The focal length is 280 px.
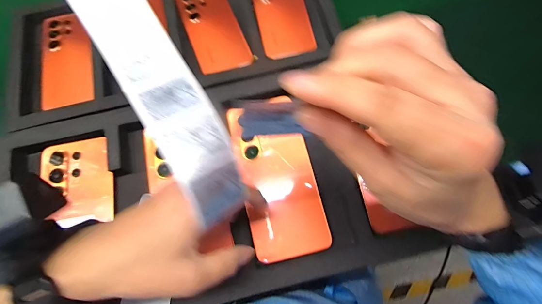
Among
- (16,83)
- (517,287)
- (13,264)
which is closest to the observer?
(13,264)

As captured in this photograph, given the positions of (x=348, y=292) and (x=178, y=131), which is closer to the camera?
(x=178, y=131)

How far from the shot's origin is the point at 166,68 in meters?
0.20

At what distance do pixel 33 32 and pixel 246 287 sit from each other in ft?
1.61

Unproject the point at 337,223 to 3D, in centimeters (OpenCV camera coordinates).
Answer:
(6.8, 7.4, 28.7)

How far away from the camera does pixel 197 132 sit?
0.616 feet

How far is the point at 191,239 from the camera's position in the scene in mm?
181

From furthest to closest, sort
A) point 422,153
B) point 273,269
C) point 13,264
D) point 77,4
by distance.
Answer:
point 273,269 > point 77,4 > point 13,264 > point 422,153

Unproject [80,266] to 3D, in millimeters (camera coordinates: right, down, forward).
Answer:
(-113, 69, 167)

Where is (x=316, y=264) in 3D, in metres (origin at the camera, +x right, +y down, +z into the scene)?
(0.043, 0.106, 0.266)

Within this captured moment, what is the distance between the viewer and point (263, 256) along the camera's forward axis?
0.28 meters

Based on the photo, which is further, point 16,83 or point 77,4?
point 16,83

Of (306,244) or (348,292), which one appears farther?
(348,292)

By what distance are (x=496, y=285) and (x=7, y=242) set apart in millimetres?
293

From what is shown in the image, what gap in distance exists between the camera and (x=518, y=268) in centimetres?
17.1

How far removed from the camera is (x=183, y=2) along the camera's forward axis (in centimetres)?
45.1

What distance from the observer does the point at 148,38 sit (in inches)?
8.14

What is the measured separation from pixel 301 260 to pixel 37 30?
512 mm

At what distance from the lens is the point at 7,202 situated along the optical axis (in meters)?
0.15

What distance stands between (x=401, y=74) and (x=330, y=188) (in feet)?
0.64

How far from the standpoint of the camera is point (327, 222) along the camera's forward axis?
0.943ft

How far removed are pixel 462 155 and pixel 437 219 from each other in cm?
5.6
